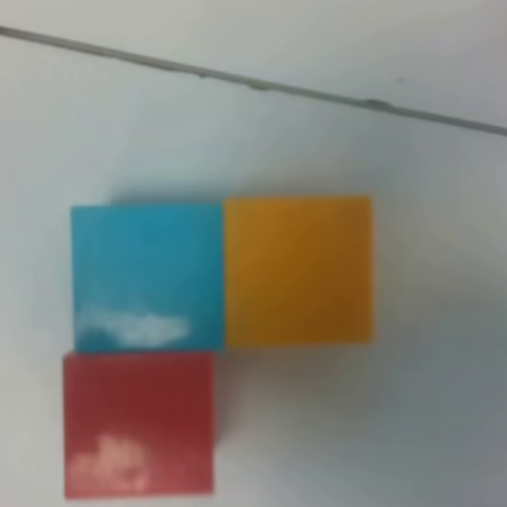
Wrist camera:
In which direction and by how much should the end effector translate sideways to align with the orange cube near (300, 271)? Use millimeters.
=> Looks like 20 millimeters to the right.
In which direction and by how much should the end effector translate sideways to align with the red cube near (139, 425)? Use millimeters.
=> Looks like 23 millimeters to the left.
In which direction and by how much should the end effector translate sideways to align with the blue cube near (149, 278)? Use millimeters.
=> Looks like 20 millimeters to the left.
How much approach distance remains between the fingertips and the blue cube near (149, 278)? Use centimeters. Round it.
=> 7 centimeters.
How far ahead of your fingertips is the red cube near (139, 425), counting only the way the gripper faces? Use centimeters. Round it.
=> Roughly 5 centimeters ahead of the tips.
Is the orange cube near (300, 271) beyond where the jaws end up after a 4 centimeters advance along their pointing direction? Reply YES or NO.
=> YES
